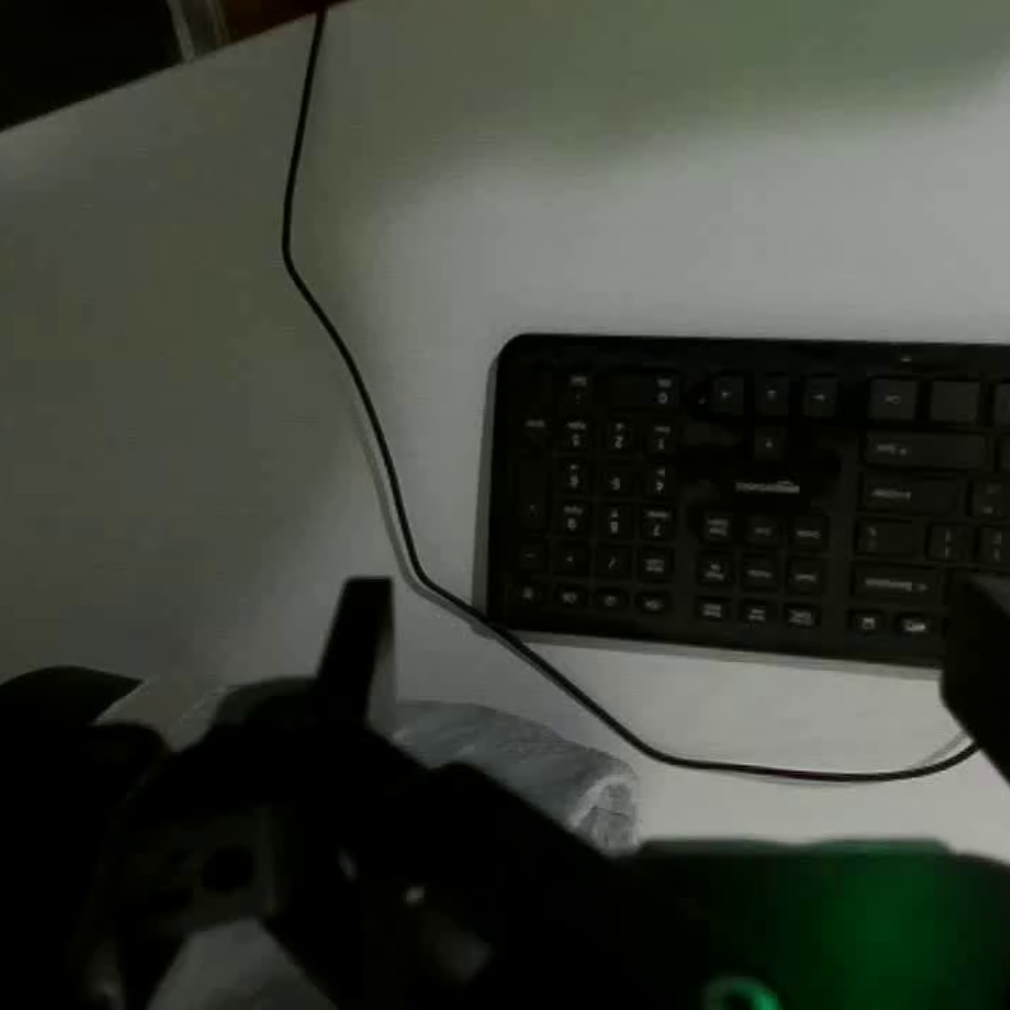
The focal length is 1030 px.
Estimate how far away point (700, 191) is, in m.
0.45
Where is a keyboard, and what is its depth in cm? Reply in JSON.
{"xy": [759, 488], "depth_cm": 45.6}
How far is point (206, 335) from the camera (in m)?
0.53
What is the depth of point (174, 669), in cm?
57.1
